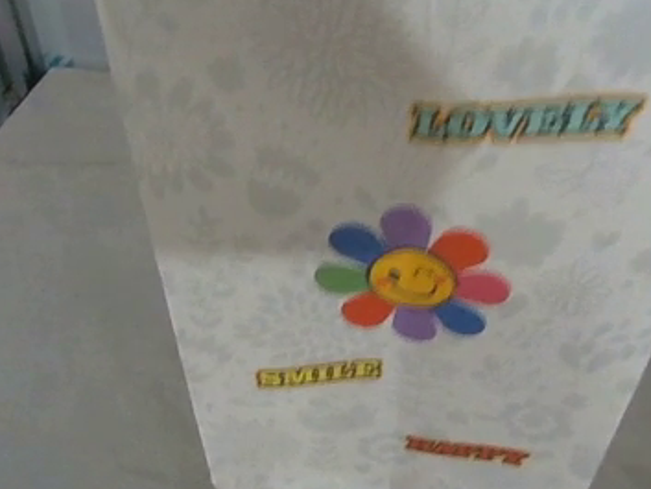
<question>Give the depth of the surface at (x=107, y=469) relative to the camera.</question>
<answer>11.5 in</answer>
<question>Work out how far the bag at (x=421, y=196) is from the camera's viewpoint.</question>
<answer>5.4 in</answer>
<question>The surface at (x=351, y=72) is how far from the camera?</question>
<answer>4.8 in</answer>
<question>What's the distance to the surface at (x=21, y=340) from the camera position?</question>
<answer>13.6 in</answer>
